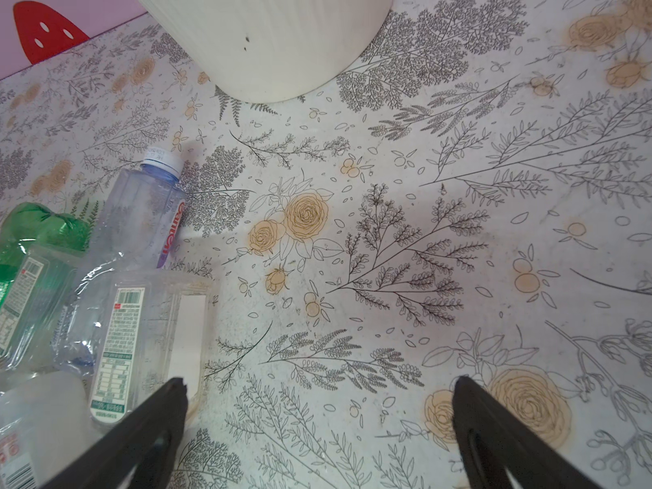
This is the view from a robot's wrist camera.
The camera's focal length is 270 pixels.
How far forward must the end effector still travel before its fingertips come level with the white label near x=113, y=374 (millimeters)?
59 millimetres.
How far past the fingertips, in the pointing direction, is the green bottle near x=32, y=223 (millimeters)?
184 millimetres.
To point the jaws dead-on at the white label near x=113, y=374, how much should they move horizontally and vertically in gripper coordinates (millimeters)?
129 millimetres left, then 63 millimetres down.
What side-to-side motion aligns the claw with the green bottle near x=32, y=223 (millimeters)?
275 millimetres left.
